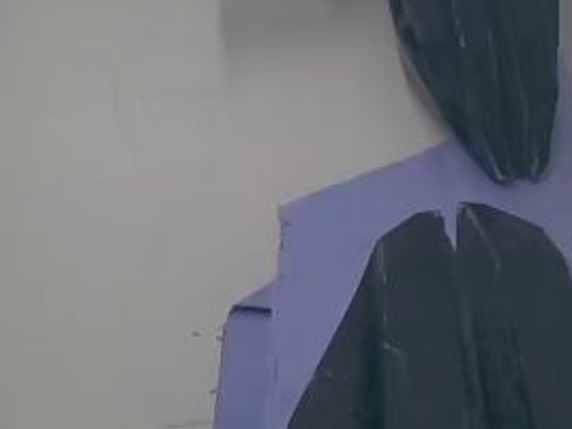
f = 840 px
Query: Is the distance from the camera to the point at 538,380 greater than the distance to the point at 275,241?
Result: no
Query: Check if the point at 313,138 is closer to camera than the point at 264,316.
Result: no
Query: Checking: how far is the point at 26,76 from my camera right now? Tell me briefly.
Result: It's 20.8 cm away.
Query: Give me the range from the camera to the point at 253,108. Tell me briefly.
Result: It's 19.5 cm away.
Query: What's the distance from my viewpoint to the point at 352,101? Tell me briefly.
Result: The point at 352,101 sits about 19.4 cm away.
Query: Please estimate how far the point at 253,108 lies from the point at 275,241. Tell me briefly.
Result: Around 3.8 cm, point to point.
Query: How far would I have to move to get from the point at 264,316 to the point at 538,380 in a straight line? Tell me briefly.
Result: 9.7 cm or so.
